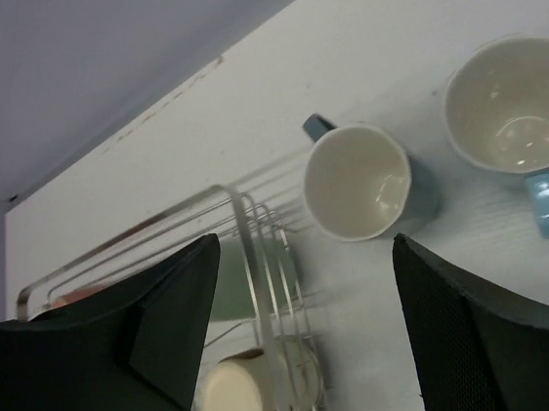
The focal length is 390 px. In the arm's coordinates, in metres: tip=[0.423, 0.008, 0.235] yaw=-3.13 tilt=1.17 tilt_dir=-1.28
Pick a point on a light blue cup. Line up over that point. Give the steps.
Light blue cup: pixel (525, 103)
Going straight down, the gripper lands at: (447, 253)
Error right in the picture ≈ 0.072 m
Error up in the picture ≈ 0.103 m
Picture right, in the arm's axes = (cos(yaw), sin(yaw)) = (cos(-3.13), sin(-3.13)) = (-1.000, -0.012)
Picture up, in the arm's axes = (-sin(yaw), cos(yaw)) = (0.012, -1.000)
Move = error right × picture right + error up × picture up = 0.072 × (-1.000, -0.012) + 0.103 × (0.012, -1.000) = (-0.071, -0.104) m
Goal = tip + move = (0.423, 0.008) + (-0.071, -0.104) = (0.352, -0.096) m
Distance to move = √((-0.071)² + (-0.104)²) = 0.126 m
Lined up before the move (within 0.02 m)? 0.126 ≥ 0.02, so no
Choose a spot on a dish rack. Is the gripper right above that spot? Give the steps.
Dish rack: pixel (153, 241)
Going straight down, the gripper lands at: (447, 253)
Error right in the picture ≈ -0.393 m
Error up in the picture ≈ 0.026 m
Picture right, in the arm's axes = (cos(yaw), sin(yaw)) = (cos(-3.13), sin(-3.13)) = (-1.000, -0.012)
Picture up, in the arm's axes = (-sin(yaw), cos(yaw)) = (0.012, -1.000)
Move = error right × picture right + error up × picture up = -0.393 × (-1.000, -0.012) + 0.026 × (0.012, -1.000) = (0.393, -0.021) m
Goal = tip + move = (0.423, 0.008) + (0.393, -0.021) = (0.816, -0.013) m
Distance to move = √(0.393² + (-0.021)²) = 0.394 m
Lined up (within 0.02 m)? 0.394 ≥ 0.02, so no
